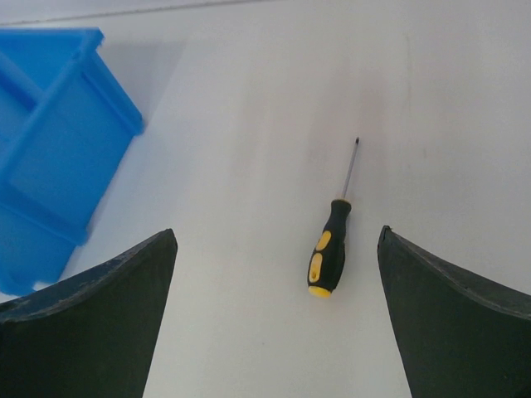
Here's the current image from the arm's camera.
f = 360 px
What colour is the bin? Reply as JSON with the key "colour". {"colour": "blue"}
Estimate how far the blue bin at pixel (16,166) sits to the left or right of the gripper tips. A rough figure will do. left by 0.20 m
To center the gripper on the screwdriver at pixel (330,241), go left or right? right
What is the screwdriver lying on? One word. Table
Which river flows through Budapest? The Danube
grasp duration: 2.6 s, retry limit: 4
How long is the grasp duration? The grasp duration is 2.6 s.
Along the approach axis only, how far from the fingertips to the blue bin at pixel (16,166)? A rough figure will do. 0.11 m
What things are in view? A screwdriver, a blue bin, a white tabletop and gripper fingers
